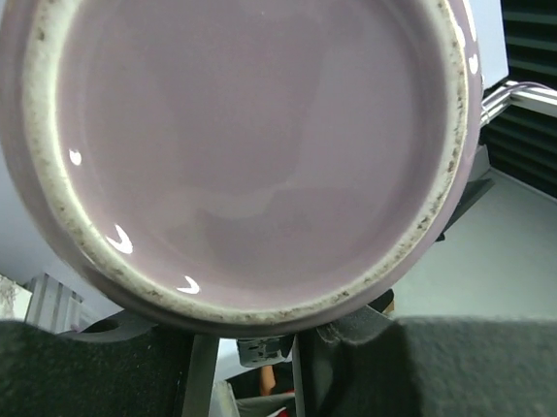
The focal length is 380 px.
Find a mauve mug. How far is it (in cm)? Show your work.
Position in the image: (239, 145)
Edge pixels: (5, 153), (473, 153)
Apparent span = 473 - 5 = 468 px
True span ≈ 7.9 cm
Depth = focal length × true span / apparent span = 380 × 7.9 / 468 = 6.4 cm
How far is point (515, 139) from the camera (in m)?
2.870
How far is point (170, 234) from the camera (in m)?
0.070
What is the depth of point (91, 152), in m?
0.064
